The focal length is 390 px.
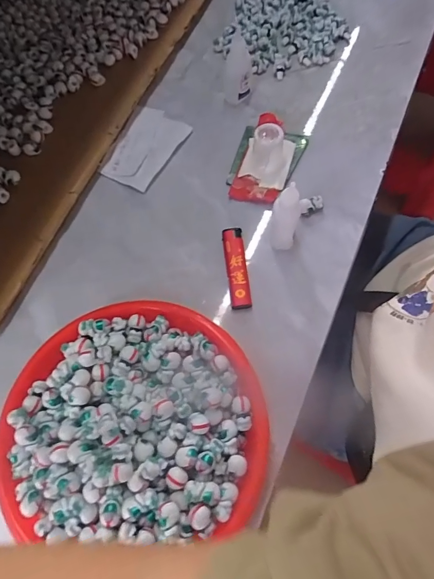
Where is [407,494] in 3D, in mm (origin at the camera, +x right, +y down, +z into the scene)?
(81, 88, 167)

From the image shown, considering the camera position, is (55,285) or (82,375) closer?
(82,375)

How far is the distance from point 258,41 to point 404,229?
31.3cm

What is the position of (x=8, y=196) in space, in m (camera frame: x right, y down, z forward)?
(-0.209, -0.093, 0.392)

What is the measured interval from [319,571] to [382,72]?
486 mm

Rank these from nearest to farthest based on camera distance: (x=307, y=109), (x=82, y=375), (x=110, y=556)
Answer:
(x=110, y=556)
(x=82, y=375)
(x=307, y=109)

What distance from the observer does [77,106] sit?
1.455 ft

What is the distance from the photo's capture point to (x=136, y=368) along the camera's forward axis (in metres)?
0.306

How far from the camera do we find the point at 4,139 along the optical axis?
0.417 metres

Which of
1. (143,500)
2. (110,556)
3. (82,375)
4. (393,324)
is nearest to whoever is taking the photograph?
(110,556)

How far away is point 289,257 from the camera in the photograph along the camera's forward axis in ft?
1.168

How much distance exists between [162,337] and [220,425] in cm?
8.1

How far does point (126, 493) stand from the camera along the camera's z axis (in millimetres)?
270

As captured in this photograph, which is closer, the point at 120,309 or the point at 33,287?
the point at 120,309

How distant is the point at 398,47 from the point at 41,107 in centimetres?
41.8

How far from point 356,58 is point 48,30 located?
1.225 feet

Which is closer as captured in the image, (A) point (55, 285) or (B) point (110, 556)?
(B) point (110, 556)

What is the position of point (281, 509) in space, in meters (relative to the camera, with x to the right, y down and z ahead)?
(0.031, 0.106, 0.187)

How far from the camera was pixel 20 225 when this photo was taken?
377 mm

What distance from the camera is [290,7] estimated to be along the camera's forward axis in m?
0.488

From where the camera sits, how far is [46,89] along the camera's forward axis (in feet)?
1.446

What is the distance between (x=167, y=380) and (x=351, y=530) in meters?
0.175

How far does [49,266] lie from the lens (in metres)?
0.368
